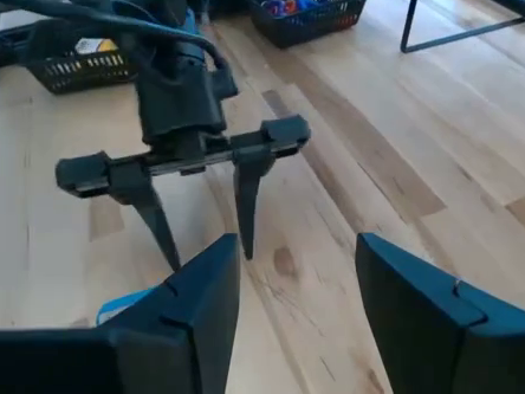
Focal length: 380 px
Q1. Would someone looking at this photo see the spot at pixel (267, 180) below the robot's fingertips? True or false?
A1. False.

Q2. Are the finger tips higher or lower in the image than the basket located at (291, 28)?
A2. In the image, the finger tips appear lower than the basket located at (291, 28).

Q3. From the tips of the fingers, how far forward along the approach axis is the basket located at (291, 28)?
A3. About 44.4 cm, forward only.

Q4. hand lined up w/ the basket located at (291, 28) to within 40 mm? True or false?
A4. false

